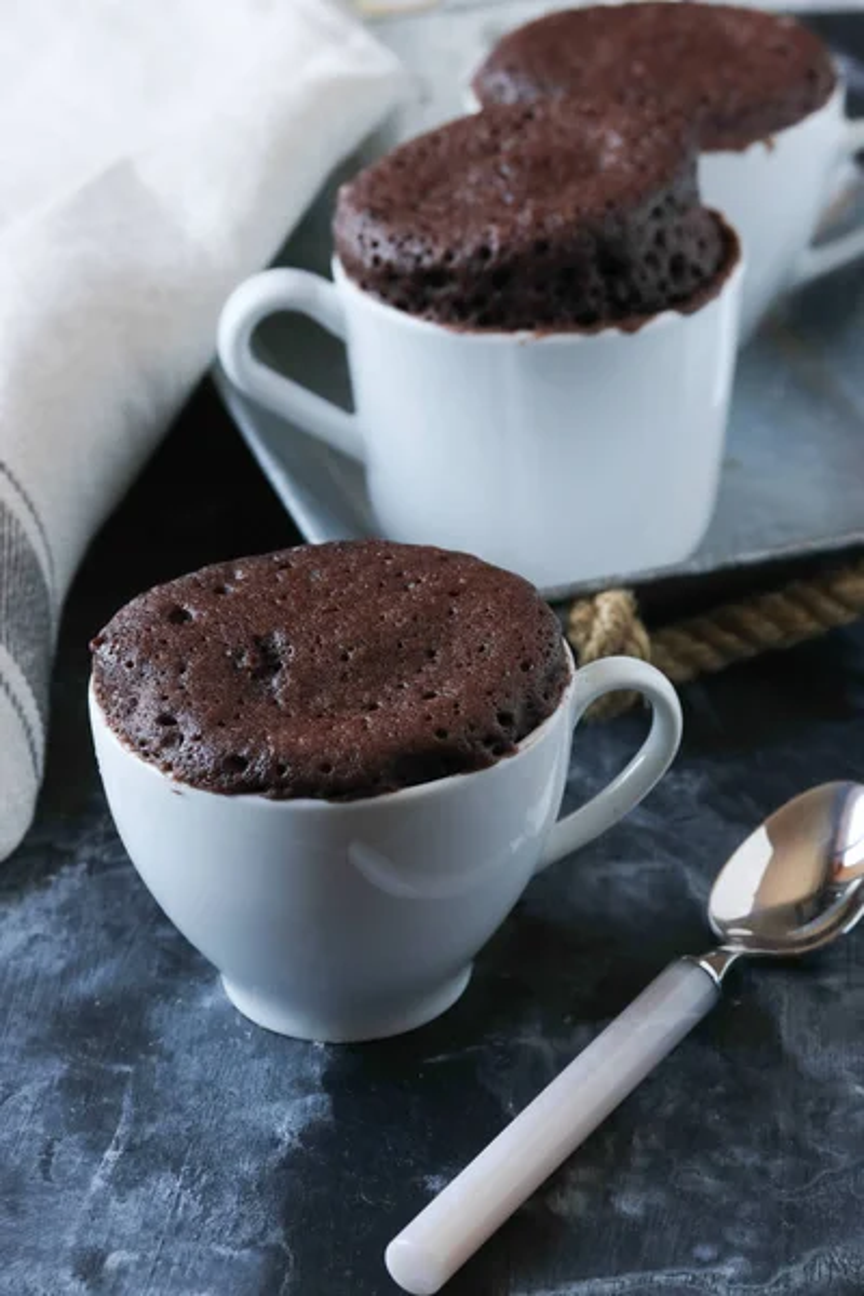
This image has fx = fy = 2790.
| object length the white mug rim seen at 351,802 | 3.0 inches |
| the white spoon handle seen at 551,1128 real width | 0.4 inches |
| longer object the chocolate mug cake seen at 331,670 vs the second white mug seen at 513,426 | the second white mug |
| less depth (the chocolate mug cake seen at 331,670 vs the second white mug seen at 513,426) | the chocolate mug cake |
